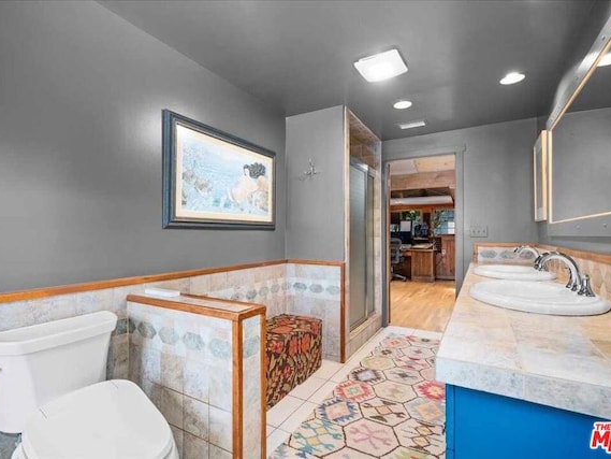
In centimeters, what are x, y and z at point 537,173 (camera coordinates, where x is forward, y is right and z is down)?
(278, 199, -48)

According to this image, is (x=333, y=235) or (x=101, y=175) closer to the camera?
(x=101, y=175)

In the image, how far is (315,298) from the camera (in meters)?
2.99

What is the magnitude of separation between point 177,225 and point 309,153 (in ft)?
4.99

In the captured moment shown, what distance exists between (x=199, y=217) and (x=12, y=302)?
3.44 feet

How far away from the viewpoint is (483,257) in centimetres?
335

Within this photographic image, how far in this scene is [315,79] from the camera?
2371mm

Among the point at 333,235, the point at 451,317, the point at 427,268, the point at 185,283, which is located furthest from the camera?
the point at 427,268

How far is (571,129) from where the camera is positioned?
183 cm

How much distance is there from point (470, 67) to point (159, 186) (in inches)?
87.4

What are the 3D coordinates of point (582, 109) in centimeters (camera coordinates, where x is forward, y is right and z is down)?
(166, 142, -62)

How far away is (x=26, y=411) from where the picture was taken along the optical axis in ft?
3.85

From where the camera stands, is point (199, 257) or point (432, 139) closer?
point (199, 257)

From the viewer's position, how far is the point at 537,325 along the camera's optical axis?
1014 millimetres

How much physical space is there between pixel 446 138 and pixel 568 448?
11.4 feet

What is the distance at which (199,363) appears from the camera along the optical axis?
1.42 metres

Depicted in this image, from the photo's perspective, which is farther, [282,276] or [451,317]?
[282,276]

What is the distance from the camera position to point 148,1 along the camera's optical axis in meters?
1.57

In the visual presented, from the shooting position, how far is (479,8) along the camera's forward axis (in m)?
1.63

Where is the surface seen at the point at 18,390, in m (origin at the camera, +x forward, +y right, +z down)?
(1.16, -1.07, 0.60)

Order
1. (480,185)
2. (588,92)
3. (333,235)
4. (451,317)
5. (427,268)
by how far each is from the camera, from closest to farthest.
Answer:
1. (451,317)
2. (588,92)
3. (333,235)
4. (480,185)
5. (427,268)

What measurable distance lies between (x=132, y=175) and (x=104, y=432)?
4.06 ft

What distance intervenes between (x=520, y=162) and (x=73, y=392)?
12.9 feet
